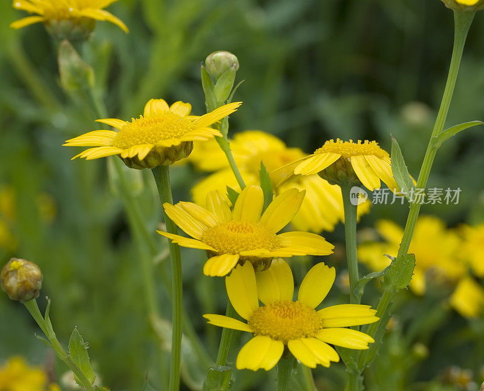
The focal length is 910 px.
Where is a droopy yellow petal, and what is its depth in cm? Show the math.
Position in the image: (242, 290)
Opposite edges: (239, 264), (245, 318)
Size in pixels = √((245 - 239)² + (318 - 264)²) = 54 px
True size ≈ 1.3 cm
Depth = focal length × true size / size in pixels = 910 × 1.3 / 54 = 21.9 cm
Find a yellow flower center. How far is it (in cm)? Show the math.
Position in the image: (152, 130)
Opposite edges: (112, 139), (191, 121)
Size in pixels = √((191 - 112)² + (139 - 121)²) = 81 px
True size ≈ 2.0 cm
Depth = focal length × true size / size in pixels = 910 × 2.0 / 81 = 22.5 cm
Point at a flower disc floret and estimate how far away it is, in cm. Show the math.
Position in the image: (239, 237)
Opposite edges: (202, 236), (277, 238)
Size in pixels = √((277 - 202)² + (238 - 236)²) = 75 px
True size ≈ 1.8 cm
Depth = focal length × true size / size in pixels = 910 × 1.8 / 75 = 21.8 cm
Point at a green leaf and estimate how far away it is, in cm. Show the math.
Position in the image: (400, 169)
Opposite edges: (391, 136), (409, 200)
Size in pixels = √((409 - 391)² + (200 - 136)²) = 66 px
True size ≈ 1.6 cm
Depth = focal length × true size / size in pixels = 910 × 1.6 / 66 = 22.1 cm
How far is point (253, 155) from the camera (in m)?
0.347
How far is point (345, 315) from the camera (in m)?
0.215
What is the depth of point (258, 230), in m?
0.219
